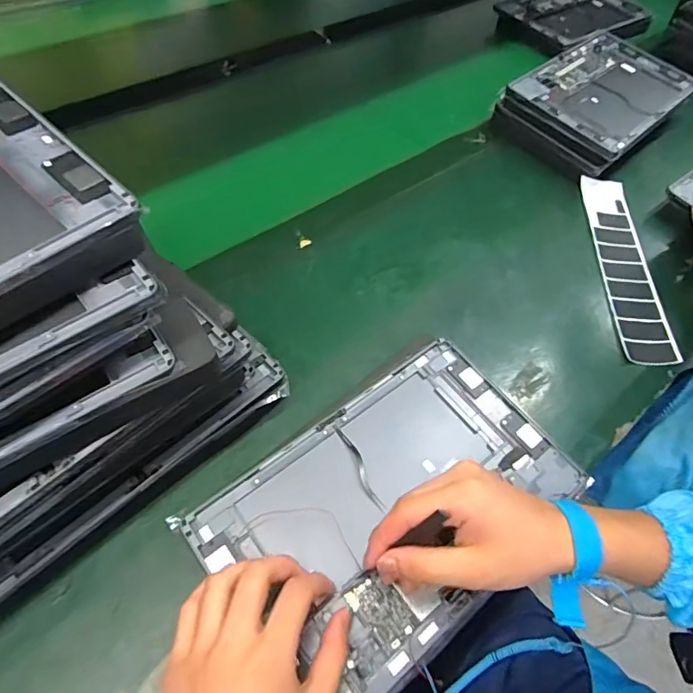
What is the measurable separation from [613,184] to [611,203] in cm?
3.4

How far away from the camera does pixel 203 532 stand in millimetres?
359

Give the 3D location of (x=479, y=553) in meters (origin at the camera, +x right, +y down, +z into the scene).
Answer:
(0.079, 0.121, 0.290)

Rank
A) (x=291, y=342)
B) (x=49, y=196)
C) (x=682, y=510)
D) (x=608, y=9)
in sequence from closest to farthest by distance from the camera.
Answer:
(x=49, y=196) → (x=682, y=510) → (x=291, y=342) → (x=608, y=9)

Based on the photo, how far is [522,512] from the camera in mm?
298

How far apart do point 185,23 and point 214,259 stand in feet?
4.120

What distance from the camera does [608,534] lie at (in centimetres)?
32.5

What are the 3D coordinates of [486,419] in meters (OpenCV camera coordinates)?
(0.118, 0.060, 0.406)

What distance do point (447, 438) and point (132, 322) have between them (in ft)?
0.804

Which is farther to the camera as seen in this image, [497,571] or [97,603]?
[97,603]

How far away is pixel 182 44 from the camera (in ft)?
4.817

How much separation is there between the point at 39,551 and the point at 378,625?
22.5 cm

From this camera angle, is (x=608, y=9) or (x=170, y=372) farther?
(x=608, y=9)

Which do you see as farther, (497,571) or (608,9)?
(608,9)

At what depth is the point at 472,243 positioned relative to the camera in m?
0.548

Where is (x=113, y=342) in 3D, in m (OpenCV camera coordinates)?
(-0.125, -0.003, 0.288)

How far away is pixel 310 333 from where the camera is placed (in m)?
0.477

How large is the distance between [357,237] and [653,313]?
321mm

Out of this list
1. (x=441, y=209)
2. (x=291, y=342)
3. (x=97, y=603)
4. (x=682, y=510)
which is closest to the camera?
(x=682, y=510)

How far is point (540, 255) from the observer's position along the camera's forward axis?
541 millimetres

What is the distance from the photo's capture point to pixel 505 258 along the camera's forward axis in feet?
1.773

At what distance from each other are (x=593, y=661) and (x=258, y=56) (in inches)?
35.63

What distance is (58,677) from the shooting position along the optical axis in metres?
0.338
